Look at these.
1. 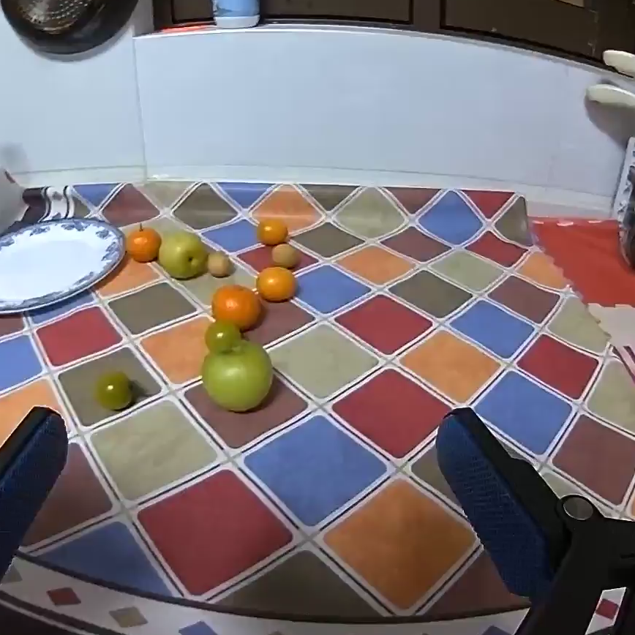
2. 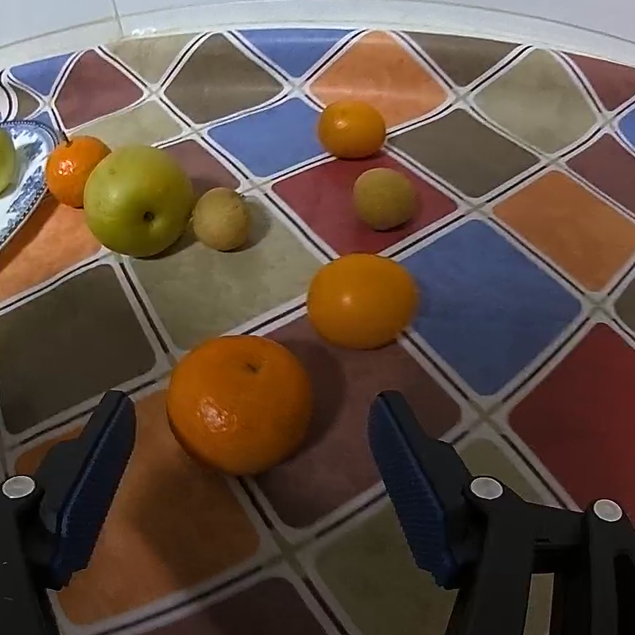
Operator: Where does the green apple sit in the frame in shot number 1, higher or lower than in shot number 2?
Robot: Lower.
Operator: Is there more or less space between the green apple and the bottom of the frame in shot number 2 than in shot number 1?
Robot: More.
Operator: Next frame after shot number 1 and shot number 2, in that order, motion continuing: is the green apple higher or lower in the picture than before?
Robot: Higher.
